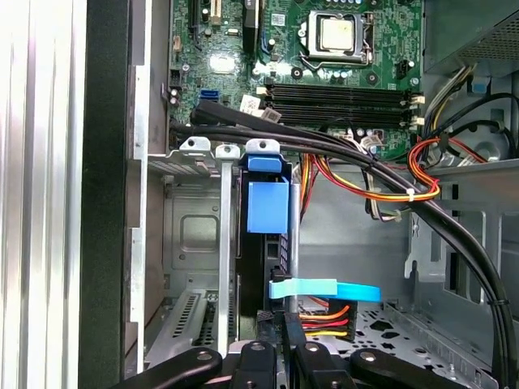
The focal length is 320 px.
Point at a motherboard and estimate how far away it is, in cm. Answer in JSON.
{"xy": [314, 61], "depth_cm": 31.1}
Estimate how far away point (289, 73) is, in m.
0.309
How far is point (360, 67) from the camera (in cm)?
31.3
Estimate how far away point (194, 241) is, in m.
0.314
